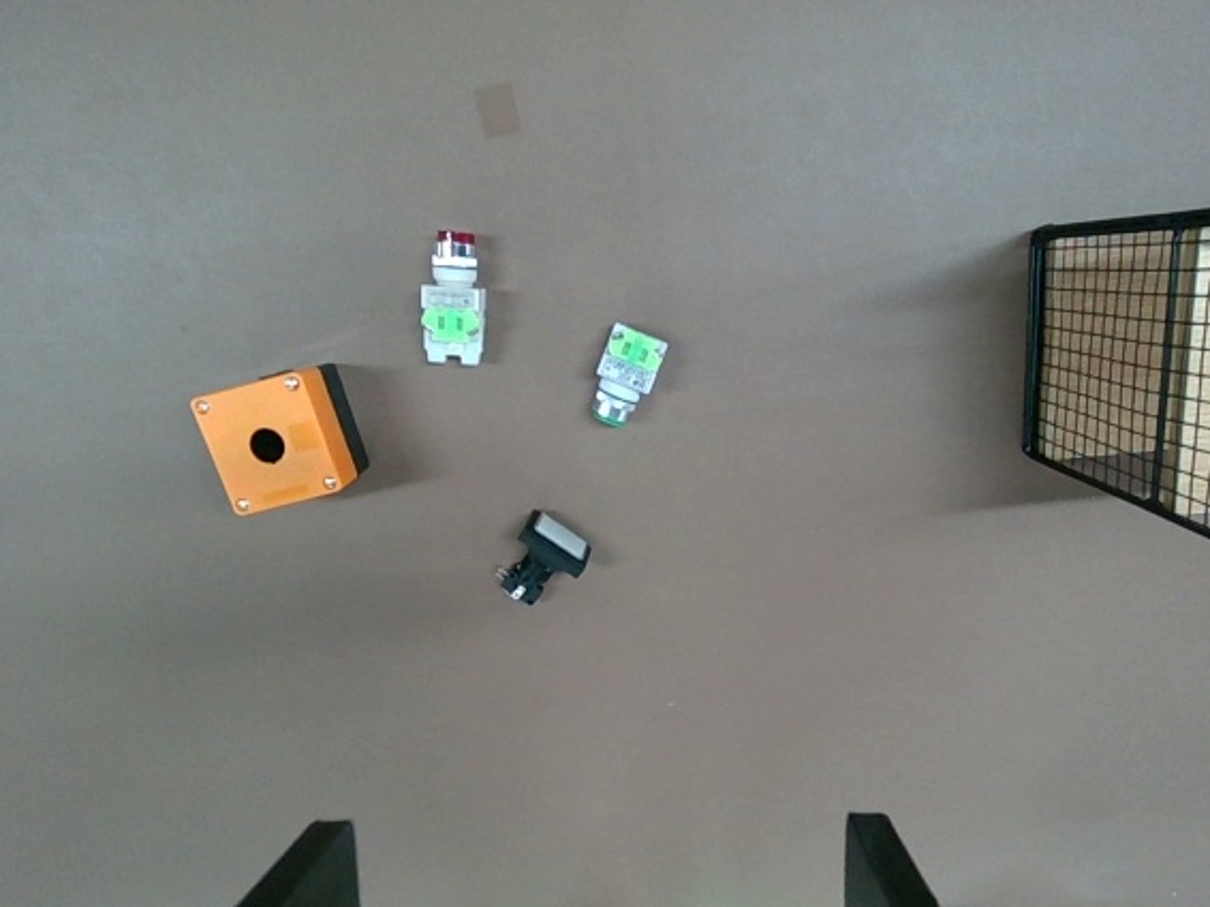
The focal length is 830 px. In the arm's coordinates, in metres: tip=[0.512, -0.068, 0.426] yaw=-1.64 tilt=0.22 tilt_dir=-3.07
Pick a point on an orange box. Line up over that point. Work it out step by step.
Orange box: at (283, 439)
Where the gripper would land: (622, 425)
Gap right in the picture ≈ -0.210 m
Gap up in the picture ≈ 0.008 m
Picture right, in the arm's axes = (cos(yaw), sin(yaw)) = (cos(-1.64), sin(-1.64)) = (-0.069, -0.998)
Picture up, in the arm's axes = (-sin(yaw), cos(yaw)) = (0.998, -0.069)
Move = gap right · picture right + gap up · picture up = -0.210 · (-0.069, -0.998) + 0.008 · (0.998, -0.069) = (0.022, 0.209) m
New position = tip + move = (0.512, -0.068) + (0.022, 0.209) = (0.534, 0.141) m
Length of the move = √(0.022² + 0.209²) = 0.210 m
Lined up to begin with (within 0.02 m)? 0.210 ≥ 0.02, so no
